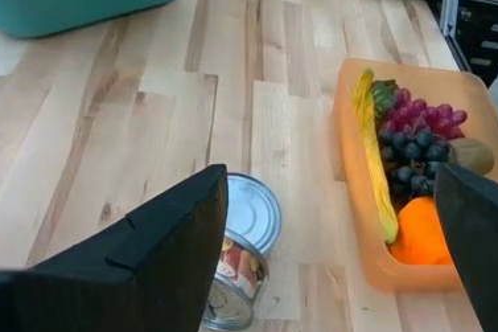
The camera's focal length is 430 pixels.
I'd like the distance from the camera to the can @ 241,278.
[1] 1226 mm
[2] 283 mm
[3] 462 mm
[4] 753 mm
2
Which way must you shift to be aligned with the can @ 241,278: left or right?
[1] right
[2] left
2
